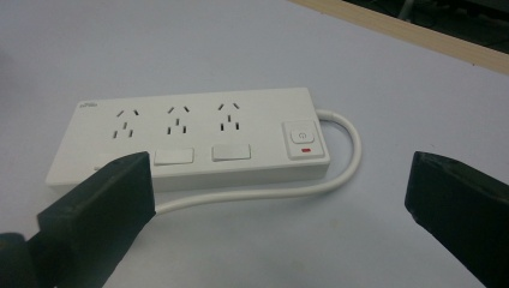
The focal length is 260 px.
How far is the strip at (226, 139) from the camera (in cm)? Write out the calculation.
True span ≈ 21.4 cm
Edges: (58, 150), (322, 133)
Span in pixels = sqrt((322 - 58)^2 + (150 - 133)^2) = 265 px
Depth = focal length * true span / span in pixels = 260 * 21.4 / 265 = 21.0 cm
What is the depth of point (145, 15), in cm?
37.9
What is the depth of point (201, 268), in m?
0.18
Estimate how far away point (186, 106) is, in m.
0.23
